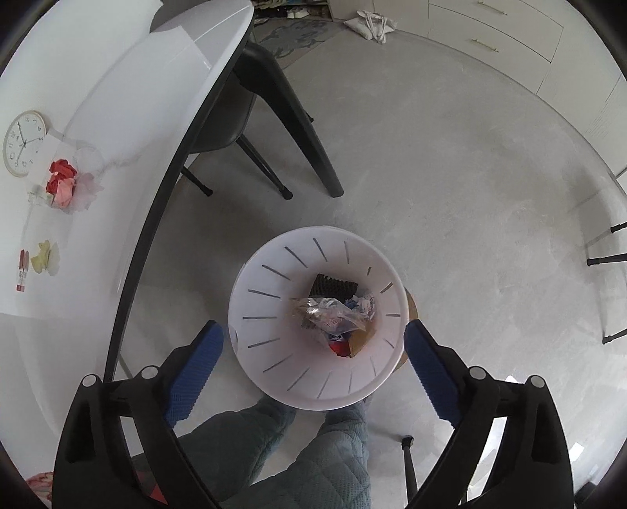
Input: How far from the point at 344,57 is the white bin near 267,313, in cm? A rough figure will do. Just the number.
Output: 150
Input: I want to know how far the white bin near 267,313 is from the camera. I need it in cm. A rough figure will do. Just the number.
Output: 41
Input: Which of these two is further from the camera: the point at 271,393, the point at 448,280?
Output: point at 448,280
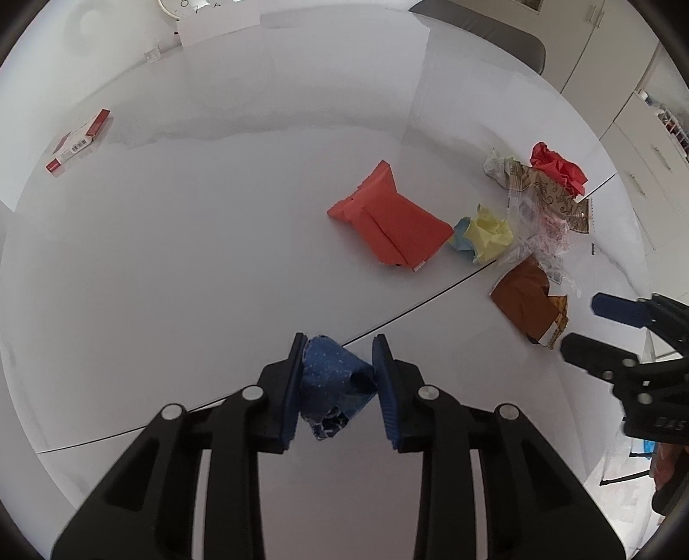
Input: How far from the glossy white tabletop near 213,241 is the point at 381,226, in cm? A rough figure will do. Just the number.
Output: 12
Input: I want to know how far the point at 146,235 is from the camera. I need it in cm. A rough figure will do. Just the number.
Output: 18
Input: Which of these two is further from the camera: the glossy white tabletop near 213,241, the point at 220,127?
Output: point at 220,127
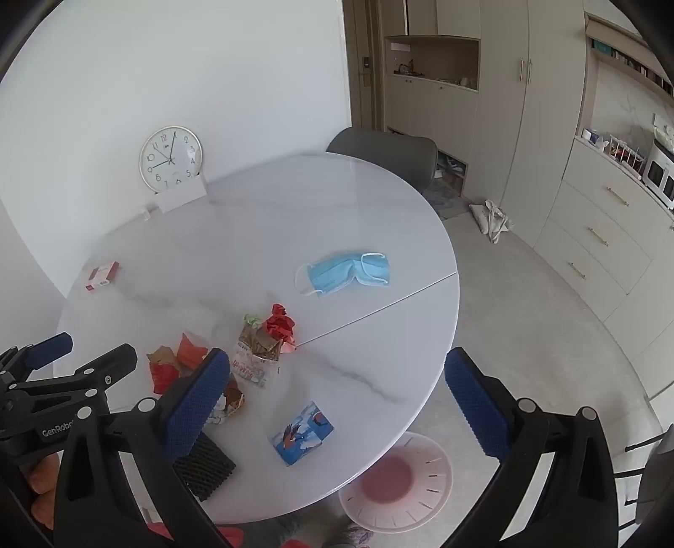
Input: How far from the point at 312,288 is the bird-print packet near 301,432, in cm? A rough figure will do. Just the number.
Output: 27
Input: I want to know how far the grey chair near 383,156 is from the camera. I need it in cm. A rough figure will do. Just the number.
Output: 89
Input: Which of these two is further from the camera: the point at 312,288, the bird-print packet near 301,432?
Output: point at 312,288
